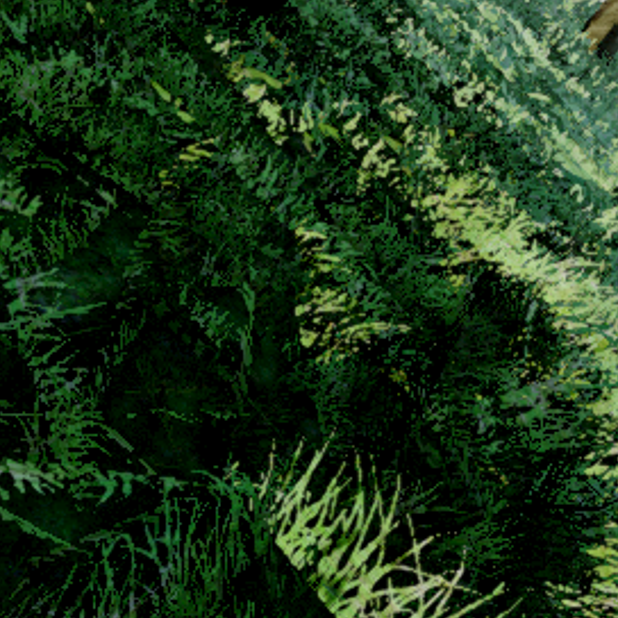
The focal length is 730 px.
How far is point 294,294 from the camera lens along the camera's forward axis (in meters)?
4.51

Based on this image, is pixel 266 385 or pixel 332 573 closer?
pixel 332 573

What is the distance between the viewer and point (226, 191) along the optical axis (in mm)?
4836

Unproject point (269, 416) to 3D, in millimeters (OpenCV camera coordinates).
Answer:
(-189, 574, 3897)

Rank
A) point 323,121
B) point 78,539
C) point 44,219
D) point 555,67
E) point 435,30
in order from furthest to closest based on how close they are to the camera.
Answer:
point 555,67 → point 435,30 → point 323,121 → point 44,219 → point 78,539

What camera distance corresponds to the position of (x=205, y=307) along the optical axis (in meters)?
4.08

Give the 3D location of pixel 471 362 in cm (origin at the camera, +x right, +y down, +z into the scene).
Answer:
(122, 39, 524)

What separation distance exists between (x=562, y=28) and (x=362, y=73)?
39.4 ft

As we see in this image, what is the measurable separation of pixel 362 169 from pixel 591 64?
13.7 metres

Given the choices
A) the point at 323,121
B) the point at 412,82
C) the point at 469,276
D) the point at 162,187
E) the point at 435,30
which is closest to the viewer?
the point at 162,187

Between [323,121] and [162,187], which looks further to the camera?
[323,121]

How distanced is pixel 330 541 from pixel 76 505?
3.71 ft

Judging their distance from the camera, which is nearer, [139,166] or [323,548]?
[323,548]

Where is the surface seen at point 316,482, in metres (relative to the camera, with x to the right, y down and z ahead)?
(0.06, 0.89, 3.71)

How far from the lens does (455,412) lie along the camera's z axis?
5.04 meters

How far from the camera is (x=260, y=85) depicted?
6006mm

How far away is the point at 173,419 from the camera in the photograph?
138 inches

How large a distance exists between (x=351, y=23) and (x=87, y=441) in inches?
257

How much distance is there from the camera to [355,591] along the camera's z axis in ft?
11.7

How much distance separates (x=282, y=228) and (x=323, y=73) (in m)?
2.73

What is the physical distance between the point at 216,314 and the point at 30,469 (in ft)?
4.79

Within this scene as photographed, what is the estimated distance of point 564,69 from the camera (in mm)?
15747

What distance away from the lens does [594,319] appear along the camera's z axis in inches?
287
